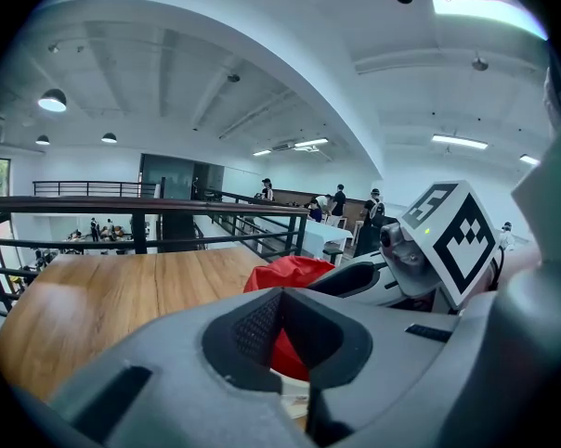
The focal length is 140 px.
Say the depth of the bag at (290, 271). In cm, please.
19.5 centimetres.
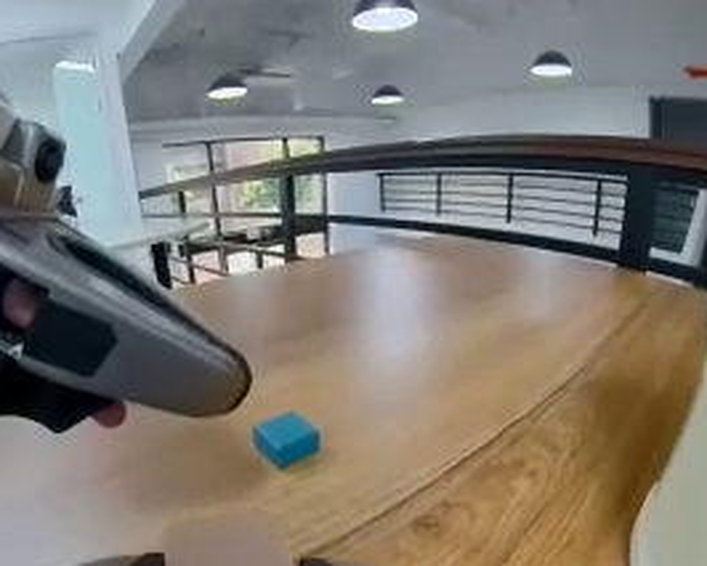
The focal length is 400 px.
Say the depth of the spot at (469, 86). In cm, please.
673.2 centimetres.
